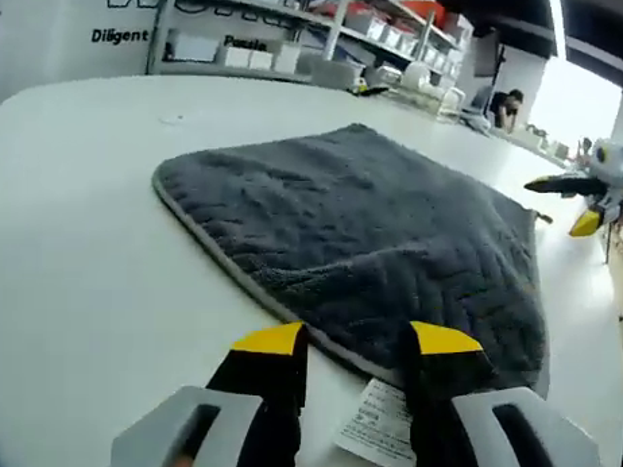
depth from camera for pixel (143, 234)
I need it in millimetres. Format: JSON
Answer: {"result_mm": 167}
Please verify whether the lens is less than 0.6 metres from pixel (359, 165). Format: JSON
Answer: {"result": true}
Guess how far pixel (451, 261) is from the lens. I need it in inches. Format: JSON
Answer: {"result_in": 6}
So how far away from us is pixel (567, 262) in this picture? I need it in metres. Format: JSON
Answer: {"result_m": 0.23}
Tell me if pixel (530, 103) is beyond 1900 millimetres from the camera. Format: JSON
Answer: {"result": true}
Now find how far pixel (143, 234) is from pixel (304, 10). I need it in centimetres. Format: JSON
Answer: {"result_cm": 324}
